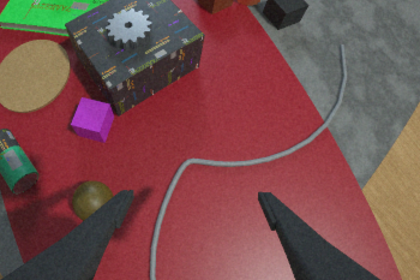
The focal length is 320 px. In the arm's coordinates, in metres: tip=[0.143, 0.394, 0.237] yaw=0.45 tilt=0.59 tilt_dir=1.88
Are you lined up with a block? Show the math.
Block: pixel (93, 119)
Spot straight below the gripper: (181, 220)
Gap right in the picture ≈ -0.090 m
Gap up in the picture ≈ 0.089 m
Picture right, in the arm's axes = (cos(yaw), sin(yaw)) = (cos(0.45), sin(0.45)) = (0.900, 0.435)
Picture up, in the arm's axes = (-sin(yaw), cos(yaw)) = (-0.435, 0.900)
Move = gap right × picture right + gap up × picture up = -0.090 × (0.900, 0.435) + 0.089 × (-0.435, 0.900) = (-0.120, 0.041) m
New position = tip + move = (0.143, 0.394) + (-0.120, 0.041) = (0.023, 0.435) m
Length of the move = √((-0.120)² + 0.041²) = 0.127 m
Lined up (within 0.02 m)? 0.127 ≥ 0.02, so no
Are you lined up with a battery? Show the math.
Battery: pixel (11, 161)
Spot straight below the gripper: (181, 220)
Gap right in the picture ≈ -0.168 m
Gap up in the picture ≈ 0.042 m
Picture right, in the arm's axes = (cos(yaw), sin(yaw)) = (cos(0.45), sin(0.45)) = (0.900, 0.435)
Picture up, in the arm's axes = (-sin(yaw), cos(yaw)) = (-0.435, 0.900)
Move = gap right × picture right + gap up × picture up = -0.168 × (0.900, 0.435) + 0.042 × (-0.435, 0.900) = (-0.169, -0.035) m
New position = tip + move = (0.143, 0.394) + (-0.169, -0.035) = (-0.026, 0.359) m
Length of the move = √((-0.169)² + (-0.035)²) = 0.173 m
Lined up (within 0.02 m)? 0.173 ≥ 0.02, so no
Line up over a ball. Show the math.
Ball: pixel (90, 198)
Spot straight below the gripper: (181, 220)
Gap right in the picture ≈ -0.081 m
Gap up in the picture ≈ 0.011 m
Picture right, in the arm's axes = (cos(yaw), sin(yaw)) = (cos(0.45), sin(0.45)) = (0.900, 0.435)
Picture up, in the arm's axes = (-sin(yaw), cos(yaw)) = (-0.435, 0.900)
Move = gap right × picture right + gap up × picture up = -0.081 × (0.900, 0.435) + 0.011 × (-0.435, 0.900) = (-0.078, -0.025) m
New position = tip + move = (0.143, 0.394) + (-0.078, -0.025) = (0.065, 0.369) m
Length of the move = √((-0.078)² + (-0.025)²) = 0.082 m
Lined up already (within 0.02 m)? 0.082 ≥ 0.02, so no
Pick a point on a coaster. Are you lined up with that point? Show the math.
Coaster: pixel (31, 76)
Spot straight below the gripper: (181, 220)
Gap right in the picture ≈ -0.181 m
Gap up in the picture ≈ 0.153 m
Picture right, in the arm's axes = (cos(yaw), sin(yaw)) = (cos(0.45), sin(0.45)) = (0.900, 0.435)
Picture up, in the arm's axes = (-sin(yaw), cos(yaw)) = (-0.435, 0.900)
Move = gap right × picture right + gap up × picture up = -0.181 × (0.900, 0.435) + 0.153 × (-0.435, 0.900) = (-0.229, 0.059) m
New position = tip + move = (0.143, 0.394) + (-0.229, 0.059) = (-0.086, 0.453) m
Length of the move = √((-0.229)² + 0.059²) = 0.236 m
Lined up (within 0.02 m)? 0.236 ≥ 0.02, so no
